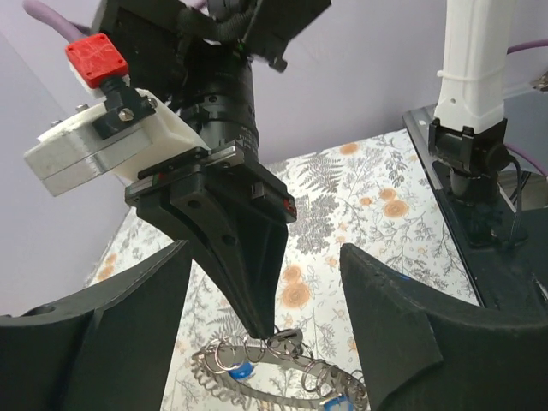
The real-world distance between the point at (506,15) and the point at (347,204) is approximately 349 millimeters.
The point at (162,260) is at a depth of 115 millimeters.
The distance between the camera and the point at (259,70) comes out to 693 millimeters.
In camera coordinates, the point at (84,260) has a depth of 765 millimeters.
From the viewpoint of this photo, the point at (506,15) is 328 millimeters away.
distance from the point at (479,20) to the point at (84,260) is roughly 825 millimeters
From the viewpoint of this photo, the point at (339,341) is 434 millimeters away.
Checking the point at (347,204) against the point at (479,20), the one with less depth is the point at (479,20).
